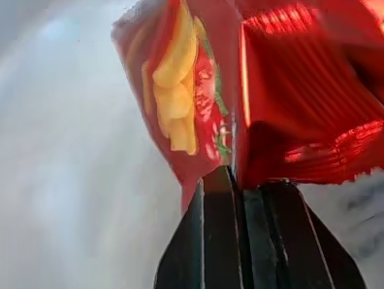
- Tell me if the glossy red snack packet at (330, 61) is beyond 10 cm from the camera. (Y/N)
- N
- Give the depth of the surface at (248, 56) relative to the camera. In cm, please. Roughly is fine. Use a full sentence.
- The camera sees the surface at (248, 56) at a depth of 8 cm.
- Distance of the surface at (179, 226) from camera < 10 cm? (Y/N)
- Y
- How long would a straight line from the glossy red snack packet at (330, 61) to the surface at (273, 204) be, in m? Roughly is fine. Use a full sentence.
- The 3D distance between the glossy red snack packet at (330, 61) and the surface at (273, 204) comes to 0.03 m.
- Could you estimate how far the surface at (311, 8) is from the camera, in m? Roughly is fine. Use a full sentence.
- The surface at (311, 8) lies at roughly 0.07 m from the camera.
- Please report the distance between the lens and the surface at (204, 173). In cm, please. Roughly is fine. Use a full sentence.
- The range from the camera to the surface at (204, 173) is 11 cm.
